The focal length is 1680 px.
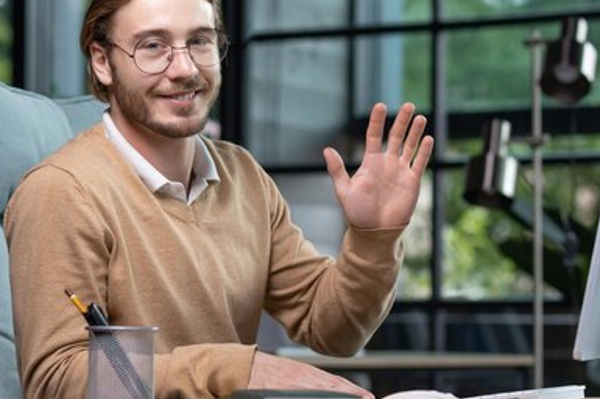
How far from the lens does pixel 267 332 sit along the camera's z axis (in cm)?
390

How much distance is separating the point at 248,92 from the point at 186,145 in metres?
2.92

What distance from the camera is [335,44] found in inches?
199

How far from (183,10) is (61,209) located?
1.02ft

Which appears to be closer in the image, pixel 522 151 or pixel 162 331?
pixel 162 331

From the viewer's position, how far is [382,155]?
2.11 m

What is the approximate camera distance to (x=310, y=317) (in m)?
2.40

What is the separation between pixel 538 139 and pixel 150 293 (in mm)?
2211

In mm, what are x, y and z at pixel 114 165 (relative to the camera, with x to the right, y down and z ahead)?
(-241, -44, 2204)

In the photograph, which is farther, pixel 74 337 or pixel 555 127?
pixel 555 127

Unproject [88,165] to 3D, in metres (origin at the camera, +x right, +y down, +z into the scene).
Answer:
(-0.27, -0.04, 2.17)

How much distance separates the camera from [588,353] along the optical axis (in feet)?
6.53

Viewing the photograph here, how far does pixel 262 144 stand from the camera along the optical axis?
5.18 meters

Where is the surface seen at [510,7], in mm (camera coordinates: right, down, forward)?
(596, -546, 4751)

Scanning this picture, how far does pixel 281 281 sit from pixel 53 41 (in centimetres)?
355

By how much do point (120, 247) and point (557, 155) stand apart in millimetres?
2668

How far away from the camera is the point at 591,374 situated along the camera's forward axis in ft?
14.5

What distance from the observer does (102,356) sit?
1.80 metres

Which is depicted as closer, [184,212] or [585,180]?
[184,212]

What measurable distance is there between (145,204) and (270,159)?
9.73ft

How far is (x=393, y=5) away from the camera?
16.2ft
